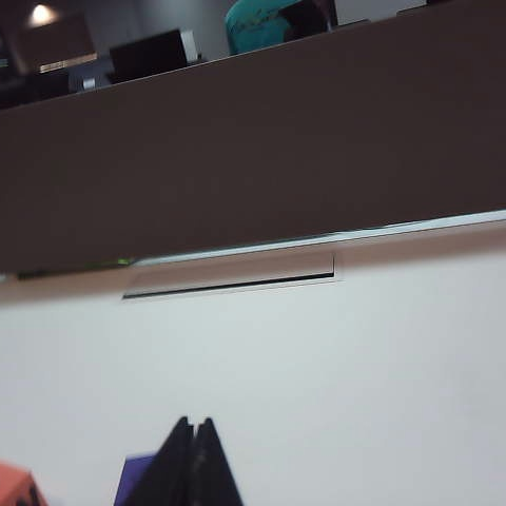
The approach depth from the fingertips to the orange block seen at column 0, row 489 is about 180 mm.
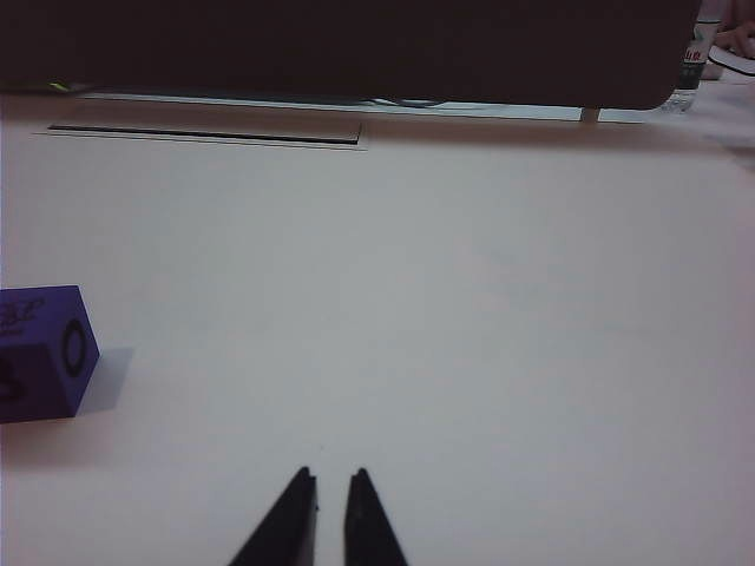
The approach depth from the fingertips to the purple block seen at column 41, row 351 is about 133 mm.
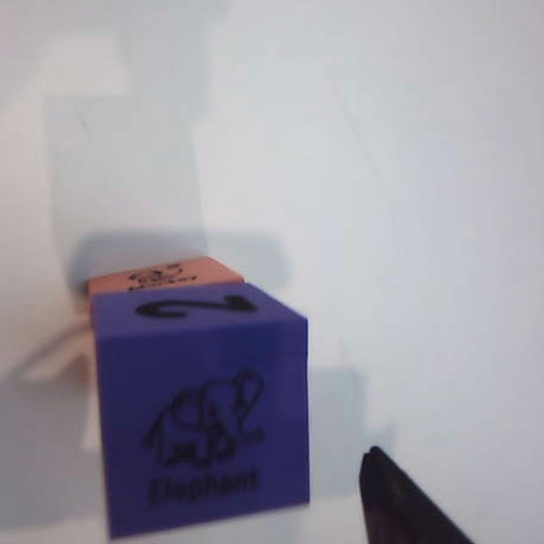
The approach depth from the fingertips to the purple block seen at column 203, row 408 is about 26 mm.
